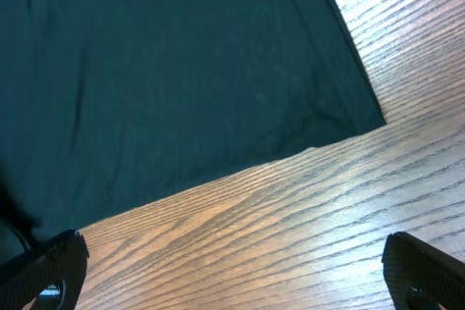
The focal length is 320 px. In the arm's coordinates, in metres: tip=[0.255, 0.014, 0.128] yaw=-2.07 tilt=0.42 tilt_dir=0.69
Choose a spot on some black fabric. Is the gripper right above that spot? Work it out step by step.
Black fabric: at (153, 73)
Going straight down, the gripper lands at: (312, 133)
Offset right in the image ≈ -0.131 m
Offset up in the image ≈ 0.035 m
Image right, in the arm's axes = (cos(yaw), sin(yaw)) = (cos(-2.07), sin(-2.07)) = (-0.479, -0.878)
Image up, in the arm's axes = (-sin(yaw), cos(yaw)) = (0.878, -0.479)
Move = offset right × image right + offset up × image up = -0.131 × (-0.479, -0.878) + 0.035 × (0.878, -0.479) = (0.093, 0.098) m
Target = tip + move = (0.255, 0.014) + (0.093, 0.098) = (0.348, 0.112) m
Length of the move = √(0.093² + 0.098²) = 0.135 m
Lined up (within 0.02 m)? 0.135 ≥ 0.02, so no
